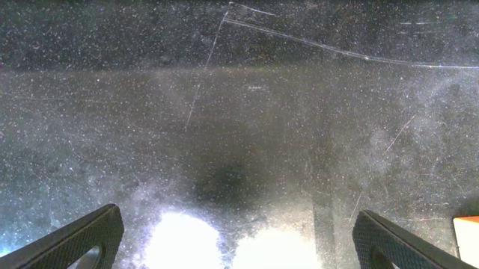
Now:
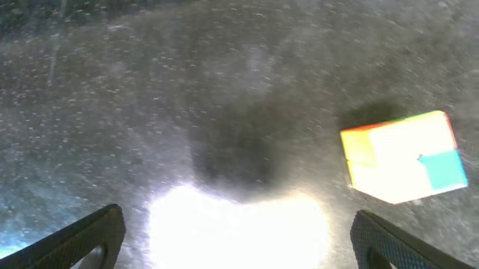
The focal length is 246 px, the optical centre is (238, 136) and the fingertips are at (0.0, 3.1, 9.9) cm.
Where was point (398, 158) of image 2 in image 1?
out of view
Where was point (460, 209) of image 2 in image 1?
out of view
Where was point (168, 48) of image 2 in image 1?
[301, 115]
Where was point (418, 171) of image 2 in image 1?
out of view
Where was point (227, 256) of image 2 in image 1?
out of view
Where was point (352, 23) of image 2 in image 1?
[463, 119]
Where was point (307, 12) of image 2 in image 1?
[425, 105]
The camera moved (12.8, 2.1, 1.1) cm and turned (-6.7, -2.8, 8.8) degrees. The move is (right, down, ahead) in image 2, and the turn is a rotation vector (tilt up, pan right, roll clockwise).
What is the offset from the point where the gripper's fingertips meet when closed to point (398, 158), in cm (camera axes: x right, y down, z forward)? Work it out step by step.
Match in image 1: out of view, so can't triangulate
Estimated depth: about 15.9 cm
Right of the camera: about 10.5 cm
Down from the camera: about 1.4 cm
From the fingertips = (right, down, depth) - fingertips = (10.5, 1.4, 15.9) - (0.0, 3.1, 9.9) = (10.5, -1.7, 6.0) cm
If I closed now, would that point be between the fingertips? no
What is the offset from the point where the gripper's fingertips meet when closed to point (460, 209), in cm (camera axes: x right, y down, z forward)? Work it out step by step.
Match in image 1: out of view, so can't triangulate
Estimated depth: about 20.4 cm
Right of the camera: about 18.6 cm
Down from the camera: about 6.1 cm
From the fingertips = (right, down, depth) - fingertips = (18.6, 6.1, 20.4) - (0.0, 3.1, 9.9) = (18.6, 3.0, 10.5) cm
If I closed now, would that point be between the fingertips? no
